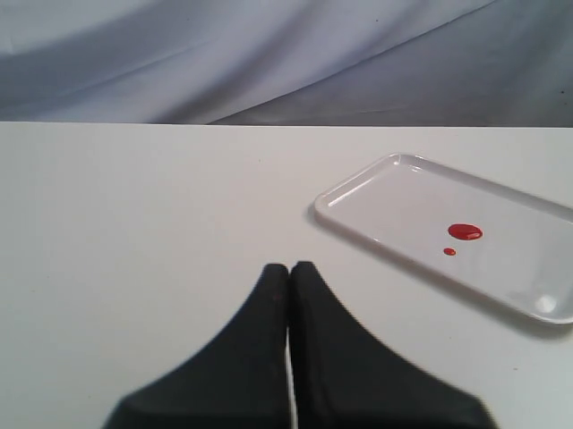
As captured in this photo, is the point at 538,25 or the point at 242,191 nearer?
the point at 242,191

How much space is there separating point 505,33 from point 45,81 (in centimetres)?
110.2

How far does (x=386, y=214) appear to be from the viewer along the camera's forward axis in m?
0.484

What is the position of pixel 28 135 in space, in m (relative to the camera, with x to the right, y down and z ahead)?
(-0.395, -0.092, 0.685)

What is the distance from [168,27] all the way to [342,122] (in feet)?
1.669

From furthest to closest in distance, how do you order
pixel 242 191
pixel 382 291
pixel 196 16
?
1. pixel 196 16
2. pixel 242 191
3. pixel 382 291

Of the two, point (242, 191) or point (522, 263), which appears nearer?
point (522, 263)

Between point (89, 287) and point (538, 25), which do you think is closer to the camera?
point (89, 287)

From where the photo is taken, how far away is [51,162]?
23.86 inches

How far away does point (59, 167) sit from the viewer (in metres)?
0.593

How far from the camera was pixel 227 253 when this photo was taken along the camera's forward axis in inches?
16.93

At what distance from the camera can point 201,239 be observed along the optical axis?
0.451 m

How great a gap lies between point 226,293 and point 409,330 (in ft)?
0.505

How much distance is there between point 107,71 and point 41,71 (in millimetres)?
141

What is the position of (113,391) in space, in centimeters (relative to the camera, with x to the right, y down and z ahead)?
(-11.8, 13.5, 30.5)

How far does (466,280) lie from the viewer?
1.283 feet

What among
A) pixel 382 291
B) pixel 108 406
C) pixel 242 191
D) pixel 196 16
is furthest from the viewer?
pixel 196 16

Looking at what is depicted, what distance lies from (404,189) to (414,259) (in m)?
0.139

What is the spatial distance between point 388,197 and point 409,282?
0.468 feet

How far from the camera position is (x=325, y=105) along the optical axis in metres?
1.193

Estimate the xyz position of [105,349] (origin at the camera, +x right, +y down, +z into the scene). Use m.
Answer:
(-0.135, 0.117, 0.335)

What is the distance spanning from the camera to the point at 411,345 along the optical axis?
0.333 m

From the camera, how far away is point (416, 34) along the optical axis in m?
1.103
